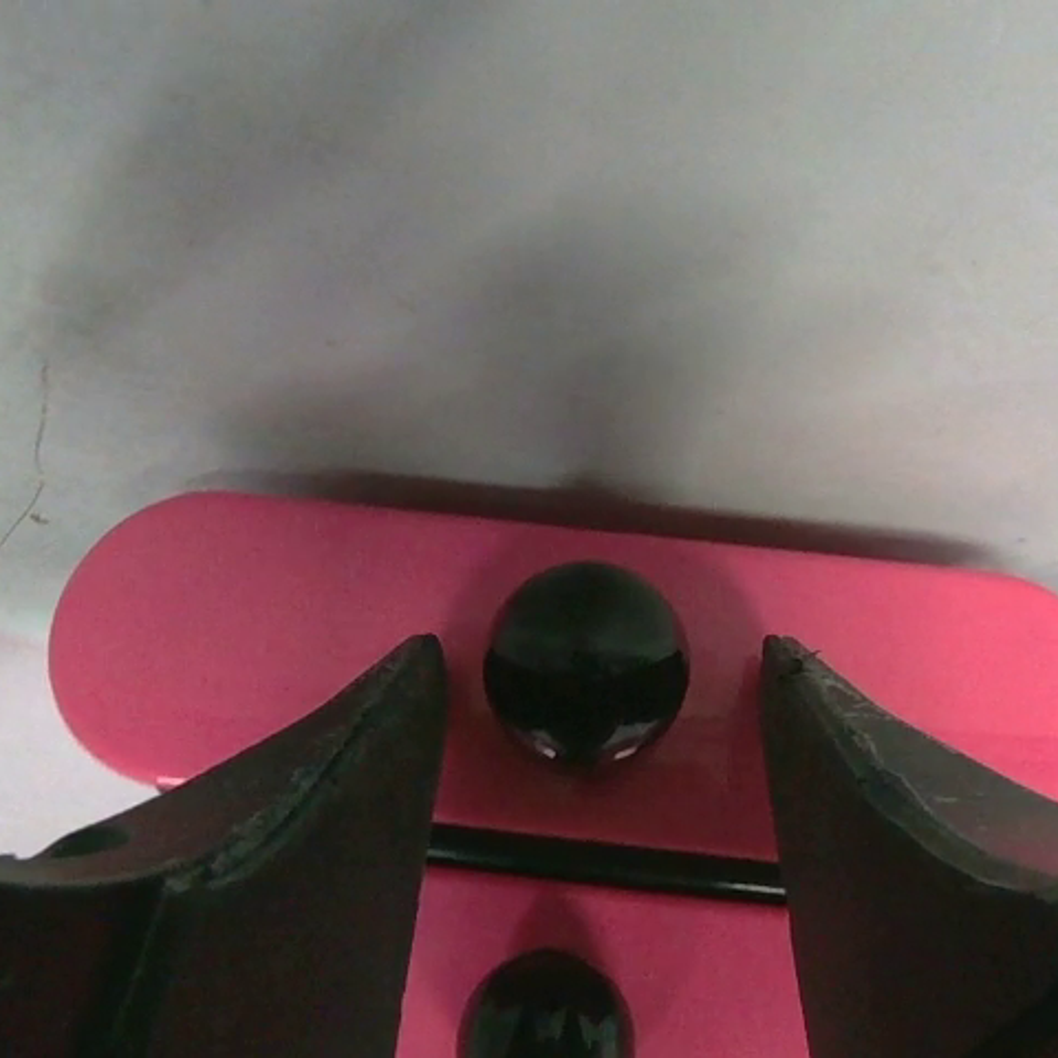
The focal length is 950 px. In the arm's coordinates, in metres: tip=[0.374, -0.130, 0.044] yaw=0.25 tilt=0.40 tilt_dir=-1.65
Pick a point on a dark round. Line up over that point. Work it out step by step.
Dark round: at (583, 662)
Spot straight below the gripper: (601, 645)
Error right in the picture ≈ -0.001 m
Error up in the picture ≈ 0.011 m
Picture right, in the arm's axes = (cos(yaw), sin(yaw)) = (cos(0.25), sin(0.25)) = (0.969, 0.247)
Picture up, in the arm's axes = (-sin(yaw), cos(yaw)) = (-0.247, 0.969)
Move = error right × picture right + error up × picture up = -0.001 × (0.969, 0.247) + 0.011 × (-0.247, 0.969) = (-0.004, 0.010) m
Target = tip + move = (0.374, -0.130) + (-0.004, 0.010) = (0.370, -0.120) m
Length of the move = √((-0.004)² + 0.010²) = 0.011 m
Lined up to begin with (within 0.02 m)? 0.011 < 0.02, so yes
